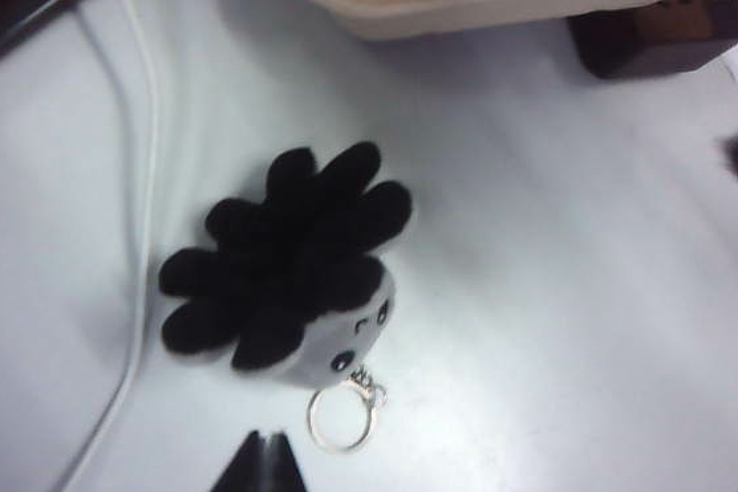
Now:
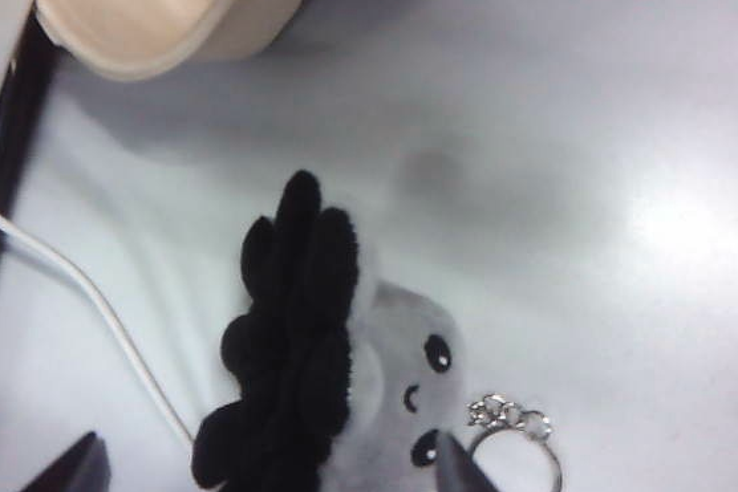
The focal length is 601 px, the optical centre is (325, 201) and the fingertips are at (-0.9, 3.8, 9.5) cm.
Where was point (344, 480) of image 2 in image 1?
[308, 345]
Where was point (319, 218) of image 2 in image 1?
[382, 183]
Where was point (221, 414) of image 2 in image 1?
[201, 254]
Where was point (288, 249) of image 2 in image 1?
[326, 186]
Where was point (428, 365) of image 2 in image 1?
[377, 314]
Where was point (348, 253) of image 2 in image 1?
[403, 215]
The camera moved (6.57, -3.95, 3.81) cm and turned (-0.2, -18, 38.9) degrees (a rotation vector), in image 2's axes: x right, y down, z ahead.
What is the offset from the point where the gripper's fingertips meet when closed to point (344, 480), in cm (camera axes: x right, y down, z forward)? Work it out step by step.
Same point in image 1: (308, 345)
Lens distortion: small
Without the rotation = (308, 345) rotated by (0.2, 18, -38.9) degrees = (589, 265)
Disparity in x = 589 - 344 = 245 px
Pixels from centre = 589 - 325 = 264 px
Depth = (focal length × move right - pixels from centre × move ahead) / disparity = (601 × 6.57 - 264 × 3.81) / 245 = (3948.57 - 1005.84) / 245 = 2942.73 / 245 = 12.0 cm
Right of the camera = (x - centre x) × depth / focal length = (344 - 325) × 12.0 / 601 = 0.4 cm
Down from the camera = (y - centre y) × depth / focal length = (480 - 201) × 12.0 / 601 = 5.6 cm
Offset = (right, down, depth) - fingertips = (0.4, 5.6, 12.0) - (-0.9, 3.8, 9.5) = (1.3, 1.8, 2.5) cm
Is that point where the fingertips would close? no
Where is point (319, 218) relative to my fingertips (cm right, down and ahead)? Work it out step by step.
Same point in image 1: (382, 183)
Lens distortion: small
Without the rotation = (382, 183) rotated by (0.2, 18, -38.9) degrees = (542, 80)
Disparity in x = 542 - 319 = 223 px
Pixels from centre = 542 - 325 = 217 px
Depth = (focal length × move right - pixels from centre × move ahead) / disparity = (601 × 6.57 - 217 × 3.81) / 223 = (3948.57 - 826.77) / 223 = 3121.8 / 223 = 14.0 cm
Right of the camera = (x - centre x) × depth / focal length = (319 - 325) × 14.0 / 601 = -0.1 cm
Down from the camera = (y - centre y) × depth / focal length = (218 - 201) × 14.0 / 601 = 0.4 cm
Offset = (right, down, depth) - fingertips = (-0.1, 0.4, 14.0) - (-0.9, 3.8, 9.5) = (0.8, -3.4, 4.5) cm
Is that point where the fingertips would close? no
